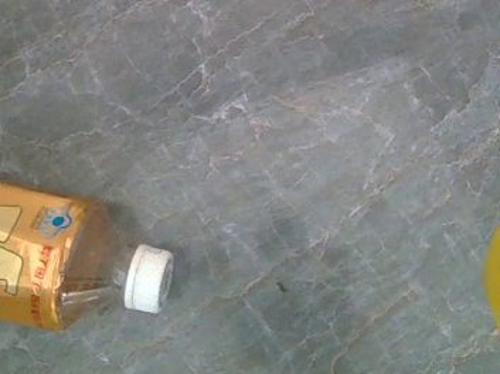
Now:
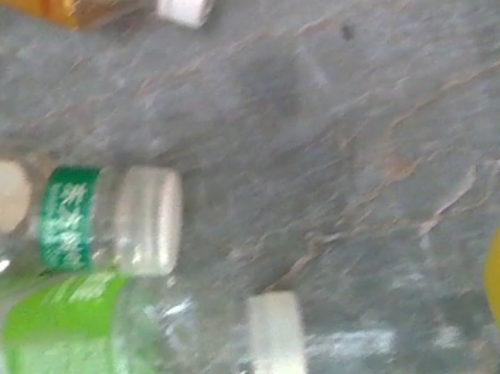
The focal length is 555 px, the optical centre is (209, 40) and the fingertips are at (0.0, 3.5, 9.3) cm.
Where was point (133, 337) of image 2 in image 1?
out of view
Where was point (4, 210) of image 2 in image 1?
out of view
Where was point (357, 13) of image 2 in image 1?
[287, 268]
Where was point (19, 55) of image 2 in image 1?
[19, 347]
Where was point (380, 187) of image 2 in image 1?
out of view
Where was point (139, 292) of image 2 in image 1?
out of view
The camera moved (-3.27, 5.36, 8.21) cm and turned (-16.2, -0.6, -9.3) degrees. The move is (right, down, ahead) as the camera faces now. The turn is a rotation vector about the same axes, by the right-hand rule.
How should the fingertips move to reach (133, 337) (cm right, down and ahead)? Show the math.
Match in image 1: out of view, so can't triangulate
Depth by eye ≈ 19.6 cm
Right of the camera = (x - centre x) × depth / focal length = (133 - 209) × 19.6 / 555 = -2.7 cm
Down from the camera = (y - centre y) × depth / focal length = (337 - 40) × 19.6 / 555 = 10.5 cm
From the fingertips = (right, down, depth) - fingertips = (-2.7, 10.5, 19.6) - (0.0, 3.5, 9.3) = (-2.7, 7.0, 10.3) cm
Would the fingertips close on that exact spot? no
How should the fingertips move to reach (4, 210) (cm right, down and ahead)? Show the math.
Match in image 1: out of view, so can't triangulate
Depth by eye ≈ 22.0 cm
Right of the camera = (x - centre x) × depth / focal length = (4 - 209) × 22.0 / 555 = -8.1 cm
Down from the camera = (y - centre y) × depth / focal length = (210 - 40) × 22.0 / 555 = 6.7 cm
From the fingertips = (right, down, depth) - fingertips = (-8.1, 6.7, 22.0) - (0.0, 3.5, 9.3) = (-8.1, 3.2, 12.7) cm
Would the fingertips close on that exact spot? no
